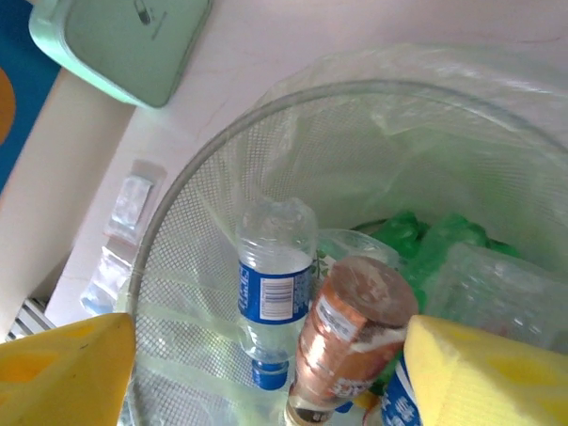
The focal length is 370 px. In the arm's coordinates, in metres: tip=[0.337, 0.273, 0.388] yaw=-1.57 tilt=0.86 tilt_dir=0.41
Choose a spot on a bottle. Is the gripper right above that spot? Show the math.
Bottle: pixel (276, 232)
Spot straight below the gripper: (365, 323)
Gap right in the image ≈ -0.065 m
Gap up in the image ≈ 0.061 m
Image right, in the arm's axes = (cos(yaw), sin(yaw)) = (cos(-1.57), sin(-1.57)) = (0.001, -1.000)
Image up, in the arm's axes = (-sin(yaw), cos(yaw)) = (1.000, 0.001)
Move = gap right × image right + gap up × image up = -0.065 × (0.001, -1.000) + 0.061 × (1.000, 0.001) = (0.061, 0.065) m
Goal = tip + move = (0.337, 0.273) + (0.061, 0.065) = (0.398, 0.338) m
Length of the move = √(0.061² + 0.065²) = 0.089 m
Lined up (within 0.02 m)? 0.089 ≥ 0.02, so no
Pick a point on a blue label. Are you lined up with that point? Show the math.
Blue label: pixel (270, 298)
Spot straight below the gripper: (365, 323)
Gap right in the image ≈ -0.075 m
Gap up in the image ≈ 0.015 m
Image right, in the arm's axes = (cos(yaw), sin(yaw)) = (cos(-1.57), sin(-1.57)) = (0.001, -1.000)
Image up, in the arm's axes = (-sin(yaw), cos(yaw)) = (1.000, 0.001)
Move = gap right × image right + gap up × image up = -0.075 × (0.001, -1.000) + 0.015 × (1.000, 0.001) = (0.015, 0.075) m
Goal = tip + move = (0.337, 0.273) + (0.015, 0.075) = (0.352, 0.348) m
Length of the move = √(0.015² + 0.075²) = 0.076 m
Lined up (within 0.02 m)? 0.076 ≥ 0.02, so no
